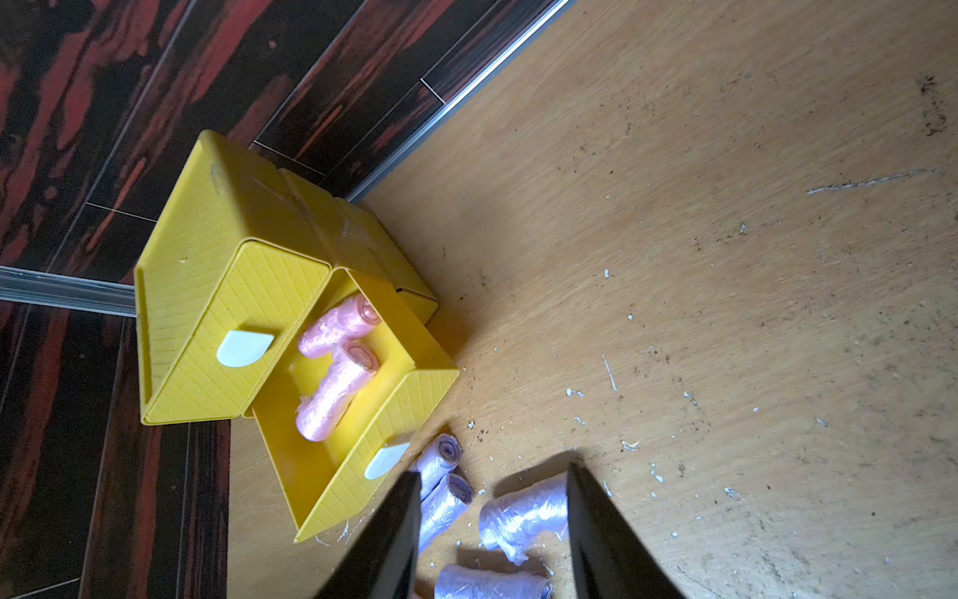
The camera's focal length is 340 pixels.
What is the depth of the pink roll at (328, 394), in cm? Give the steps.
Actual span ≈ 10.3 cm
Edge pixels: (301, 433), (364, 346)
Span in the image = √((364 − 301)² + (433 − 346)²) = 107 px
Depth = focal length × actual span / span in the image = 340 × 10.3 / 107 = 32.7 cm
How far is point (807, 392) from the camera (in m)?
0.233
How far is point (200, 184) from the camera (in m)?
0.331
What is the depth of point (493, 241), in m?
0.403
